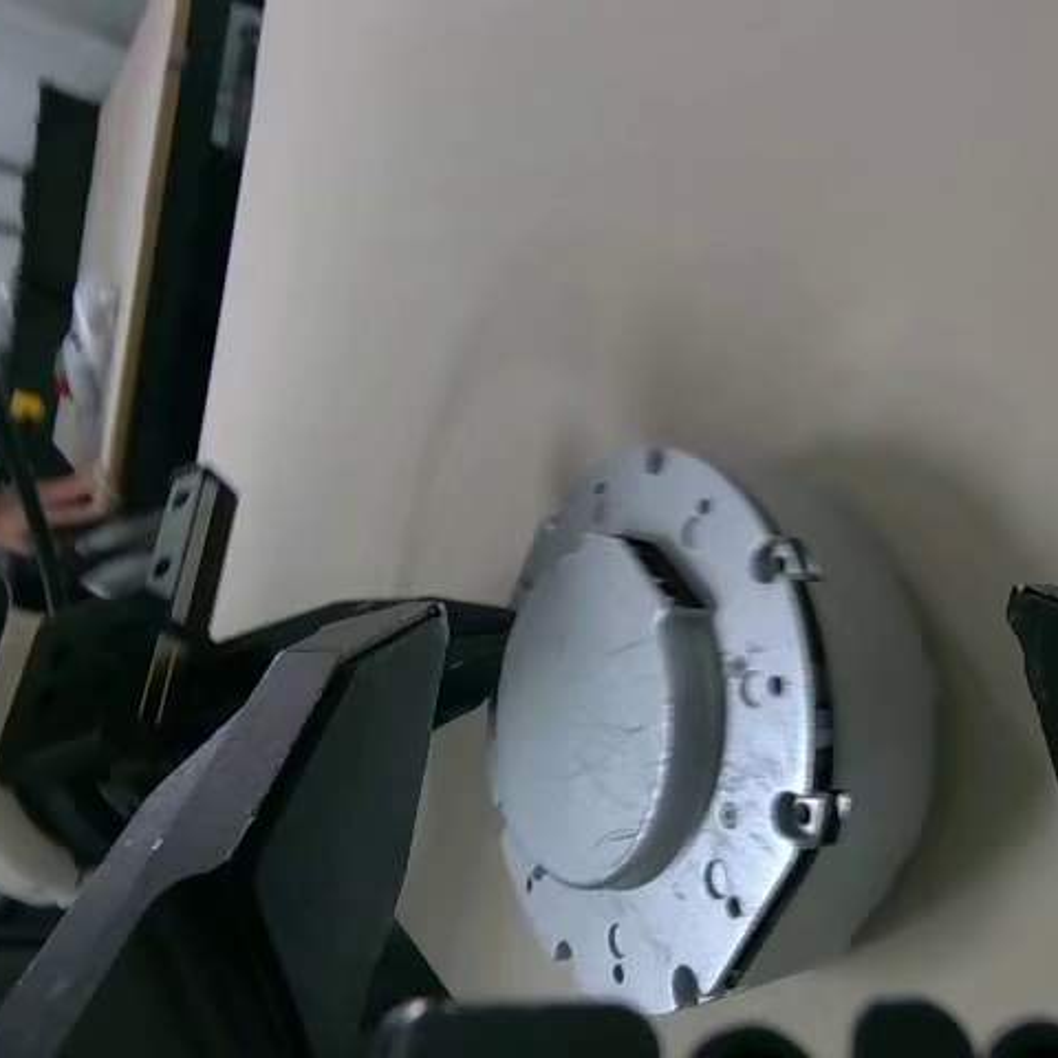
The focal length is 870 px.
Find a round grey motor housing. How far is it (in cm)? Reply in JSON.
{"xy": [715, 717], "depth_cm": 12.4}
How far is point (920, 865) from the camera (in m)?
0.130
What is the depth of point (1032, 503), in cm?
11.8
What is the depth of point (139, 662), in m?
0.180
